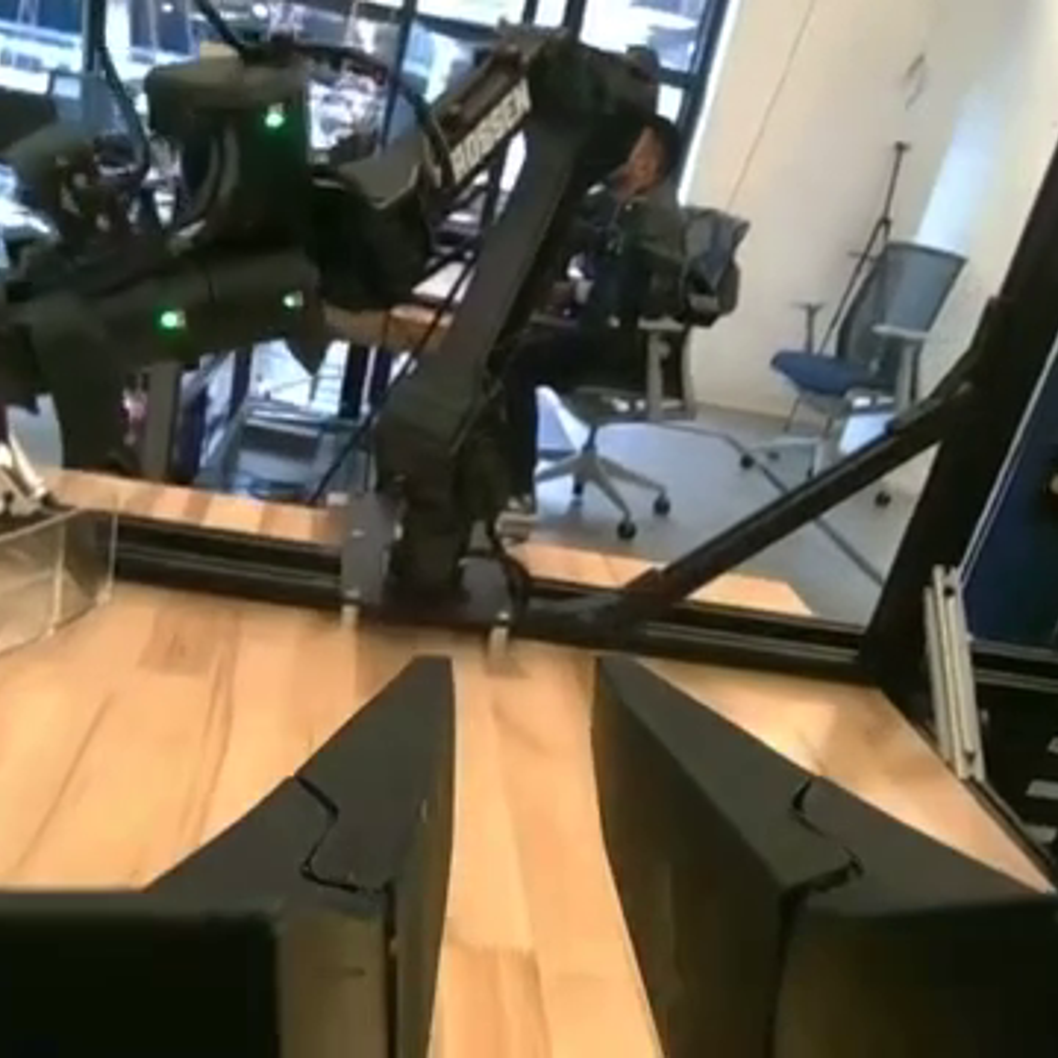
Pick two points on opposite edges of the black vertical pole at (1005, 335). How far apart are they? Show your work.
Physical size ≈ 4.7 cm
Edge pixels: (982, 326), (1047, 353)
Apparent size = √((1047 - 982)² + (353 - 326)²) = 70 px
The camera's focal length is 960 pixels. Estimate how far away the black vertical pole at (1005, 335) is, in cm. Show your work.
Distance from the camera = focal length × physical size / apparent size = 960 × 4.7 / 70 = 64.5 cm
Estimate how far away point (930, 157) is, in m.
3.838
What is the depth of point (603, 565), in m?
0.821
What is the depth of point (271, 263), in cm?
45.5
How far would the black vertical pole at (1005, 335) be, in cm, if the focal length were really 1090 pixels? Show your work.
Distance from the camera = focal length × physical size / apparent size = 1090 × 4.7 / 70 = 73.2 cm
